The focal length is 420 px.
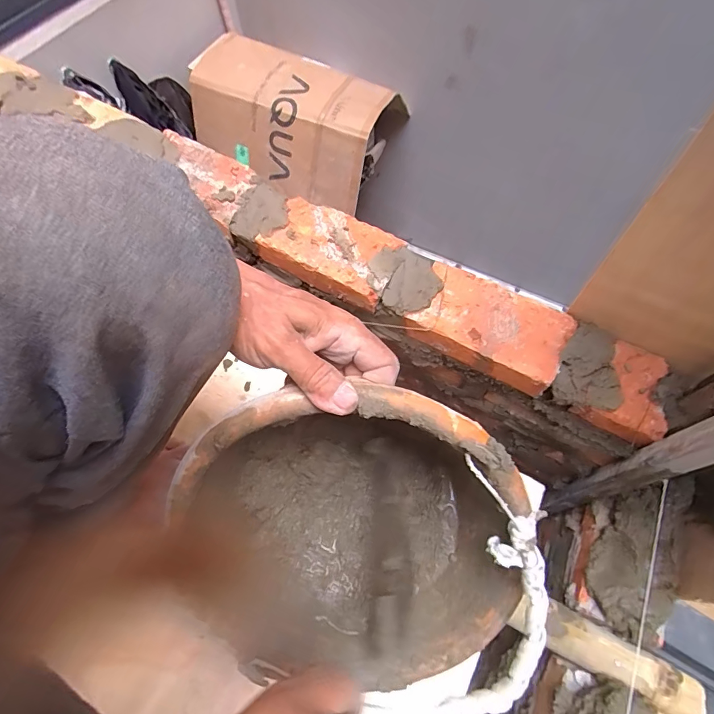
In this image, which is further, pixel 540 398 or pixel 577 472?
pixel 577 472

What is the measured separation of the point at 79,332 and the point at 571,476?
66.6 centimetres

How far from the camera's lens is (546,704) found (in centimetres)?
48.2

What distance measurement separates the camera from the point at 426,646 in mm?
337

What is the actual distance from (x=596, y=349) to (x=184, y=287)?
48.6 cm

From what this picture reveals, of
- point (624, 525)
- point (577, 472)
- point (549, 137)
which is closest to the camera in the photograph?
point (624, 525)

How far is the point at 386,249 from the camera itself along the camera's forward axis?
1.828 feet

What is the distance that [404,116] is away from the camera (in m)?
1.62

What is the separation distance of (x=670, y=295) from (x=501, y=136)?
4.058 feet

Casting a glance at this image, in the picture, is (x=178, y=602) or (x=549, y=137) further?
(x=549, y=137)

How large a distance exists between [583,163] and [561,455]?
45.55 inches

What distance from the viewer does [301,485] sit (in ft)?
1.29

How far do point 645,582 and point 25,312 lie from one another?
63.6 centimetres

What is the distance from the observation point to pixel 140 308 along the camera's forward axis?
0.14 m

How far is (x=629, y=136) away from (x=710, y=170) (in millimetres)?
1097

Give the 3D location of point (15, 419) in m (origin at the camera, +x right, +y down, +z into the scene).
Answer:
(-0.121, 0.022, 0.150)

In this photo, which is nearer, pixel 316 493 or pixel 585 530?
pixel 316 493

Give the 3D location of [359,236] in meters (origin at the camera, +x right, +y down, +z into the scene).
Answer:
(0.003, -0.161, 0.565)

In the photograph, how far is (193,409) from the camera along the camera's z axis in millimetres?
516

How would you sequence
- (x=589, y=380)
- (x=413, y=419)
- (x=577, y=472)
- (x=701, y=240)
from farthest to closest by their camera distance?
1. (x=577, y=472)
2. (x=589, y=380)
3. (x=701, y=240)
4. (x=413, y=419)

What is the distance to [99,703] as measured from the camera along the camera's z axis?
1.267ft

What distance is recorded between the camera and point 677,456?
39.9cm

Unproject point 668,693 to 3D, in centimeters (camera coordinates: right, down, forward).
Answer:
(34.9, 37.7, 47.2)
